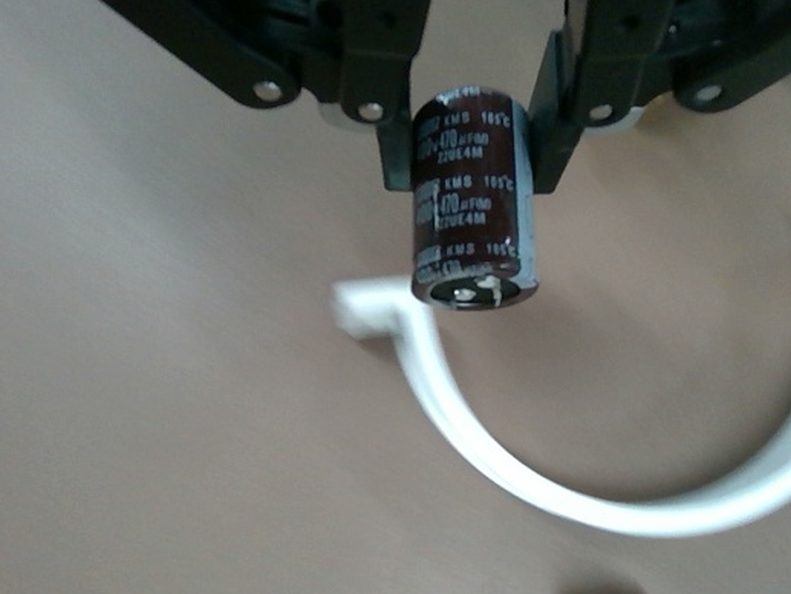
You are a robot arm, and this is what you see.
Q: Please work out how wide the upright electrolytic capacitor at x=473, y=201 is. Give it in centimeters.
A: roughly 2.7 centimeters
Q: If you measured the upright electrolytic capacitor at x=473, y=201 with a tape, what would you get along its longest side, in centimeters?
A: roughly 5.1 centimeters
